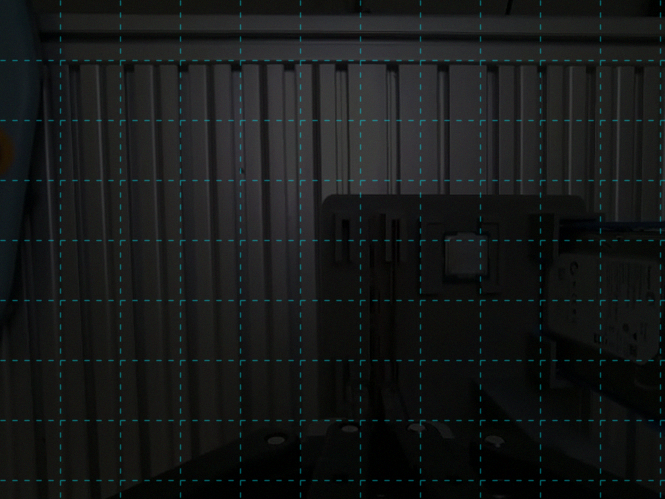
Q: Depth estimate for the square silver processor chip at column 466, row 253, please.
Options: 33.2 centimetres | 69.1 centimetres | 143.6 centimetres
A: 33.2 centimetres
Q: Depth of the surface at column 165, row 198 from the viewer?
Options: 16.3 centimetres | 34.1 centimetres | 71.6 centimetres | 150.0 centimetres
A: 34.1 centimetres
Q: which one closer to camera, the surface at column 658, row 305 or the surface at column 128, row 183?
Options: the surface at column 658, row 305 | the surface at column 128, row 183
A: the surface at column 658, row 305
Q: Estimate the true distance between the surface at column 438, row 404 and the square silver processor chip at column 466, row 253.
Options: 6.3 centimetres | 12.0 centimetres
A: 12.0 centimetres
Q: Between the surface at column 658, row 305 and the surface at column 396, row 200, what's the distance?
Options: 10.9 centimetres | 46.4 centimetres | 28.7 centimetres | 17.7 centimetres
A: 17.7 centimetres
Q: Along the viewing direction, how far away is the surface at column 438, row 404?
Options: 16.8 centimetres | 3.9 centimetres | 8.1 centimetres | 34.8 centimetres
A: 34.8 centimetres
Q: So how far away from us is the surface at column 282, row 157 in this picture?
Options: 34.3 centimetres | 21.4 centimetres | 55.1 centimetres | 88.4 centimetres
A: 34.3 centimetres
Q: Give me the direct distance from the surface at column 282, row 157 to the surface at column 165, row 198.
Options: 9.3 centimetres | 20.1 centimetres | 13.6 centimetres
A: 9.3 centimetres
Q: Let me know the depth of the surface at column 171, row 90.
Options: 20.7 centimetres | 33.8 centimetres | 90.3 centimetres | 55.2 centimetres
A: 33.8 centimetres
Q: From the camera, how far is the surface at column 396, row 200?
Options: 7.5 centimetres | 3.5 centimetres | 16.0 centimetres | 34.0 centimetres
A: 34.0 centimetres
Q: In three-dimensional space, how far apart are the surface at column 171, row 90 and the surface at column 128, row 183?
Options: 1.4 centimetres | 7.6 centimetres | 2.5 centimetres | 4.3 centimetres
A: 7.6 centimetres
